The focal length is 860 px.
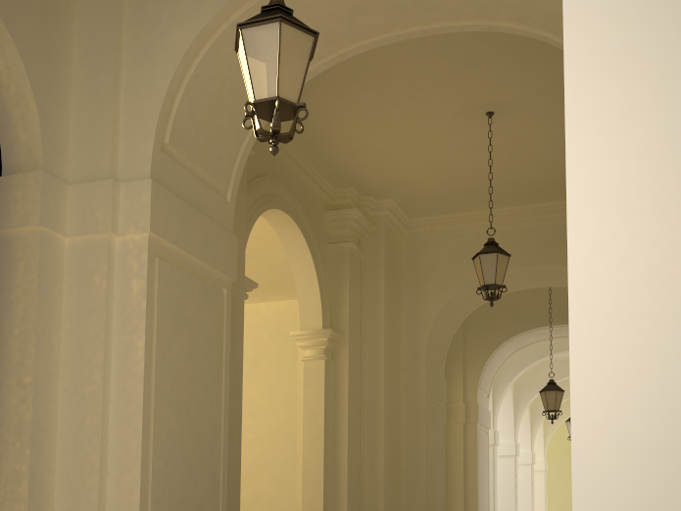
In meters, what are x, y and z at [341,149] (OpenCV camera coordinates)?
(0.01, -1.45, 12.74)

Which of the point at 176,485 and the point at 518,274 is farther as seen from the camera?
the point at 518,274

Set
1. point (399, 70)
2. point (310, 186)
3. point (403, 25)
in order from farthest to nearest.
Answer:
point (310, 186)
point (399, 70)
point (403, 25)

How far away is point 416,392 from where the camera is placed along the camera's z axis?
14.5 metres

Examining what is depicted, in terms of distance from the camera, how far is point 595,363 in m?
1.07

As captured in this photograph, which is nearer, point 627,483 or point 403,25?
point 627,483

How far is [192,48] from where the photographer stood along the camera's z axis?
731 centimetres

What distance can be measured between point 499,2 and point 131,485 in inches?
190

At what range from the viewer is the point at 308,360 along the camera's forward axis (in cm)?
1309

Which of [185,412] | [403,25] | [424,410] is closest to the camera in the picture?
[185,412]

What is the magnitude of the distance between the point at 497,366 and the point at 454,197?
261 inches

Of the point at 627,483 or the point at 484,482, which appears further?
the point at 484,482

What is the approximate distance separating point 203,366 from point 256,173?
15.2ft

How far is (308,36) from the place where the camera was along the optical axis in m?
4.95

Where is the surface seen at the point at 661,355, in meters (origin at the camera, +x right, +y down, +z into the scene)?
(0.39, 0.12, 1.05)

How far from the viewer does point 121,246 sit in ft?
22.9

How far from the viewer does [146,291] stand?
22.2ft

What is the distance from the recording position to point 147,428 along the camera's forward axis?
21.4 feet

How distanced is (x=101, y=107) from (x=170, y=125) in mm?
555

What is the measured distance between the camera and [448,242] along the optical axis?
49.7 feet

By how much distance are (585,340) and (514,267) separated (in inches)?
543

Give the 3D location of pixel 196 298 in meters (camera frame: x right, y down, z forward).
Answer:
(-1.24, 0.37, 7.50)

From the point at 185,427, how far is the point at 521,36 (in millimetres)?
5768
